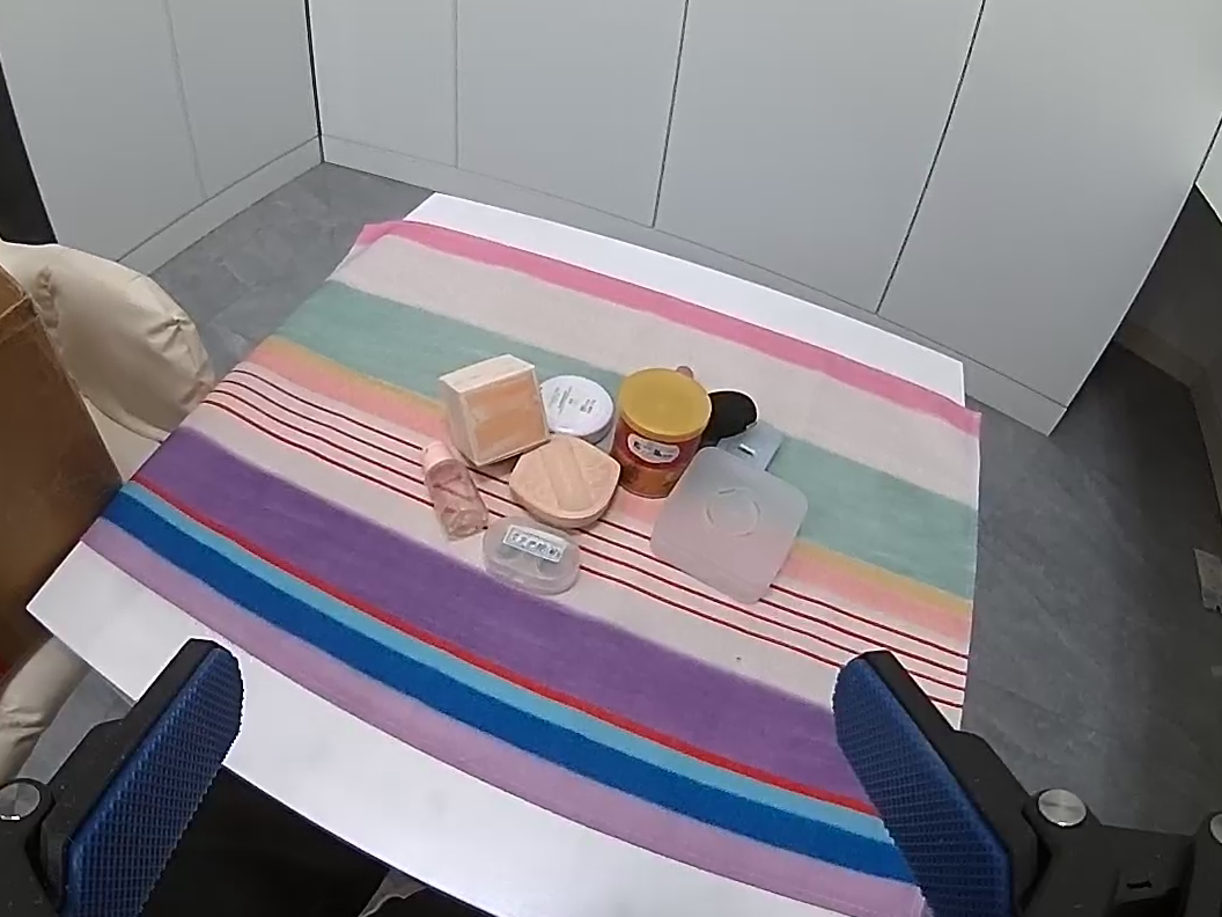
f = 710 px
Q: Which is the smaller object in reality, the yellow lid or the striped cloth at (648, 706)?
A: yellow lid
Q: If you use the striped cloth at (648, 706) as a reference, is the small pink bottle on the left or the right in the photo?
A: left
Q: To get to the small pink bottle, does the striped cloth at (648, 706) need to travel up or down in the frame?
A: up
Q: Toward the yellow lid: must the small pink bottle shift left or right in the frame?
A: right
